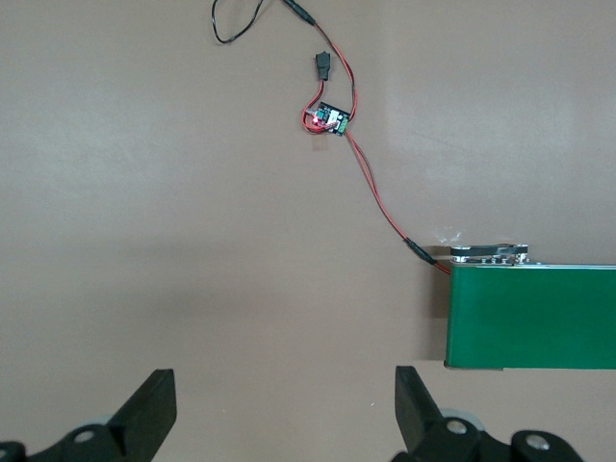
> Depth reading at pixel [530, 229]?
Approximately 577 mm.
> How far is pixel [86, 190] from where the picture was taken?
It's about 582 mm away.
> Can you tell if pixel [305, 247] is more than 800 mm away from the camera? Return a boolean.
False
> Checking: how far is pixel [251, 28] from my camera right now?
Maybe 546 mm.
> Estimate how far from the lens pixel [56, 162] is.
Somewhere near 577 mm.
> If I'm looking through this camera, how far away is pixel [385, 327]?
It's about 603 mm away.
> How far do you reckon pixel [56, 162] is from pixel [251, 28]?
365 mm or so.
> What's the depth of pixel [224, 413] in this frame?
It's 627 mm away.
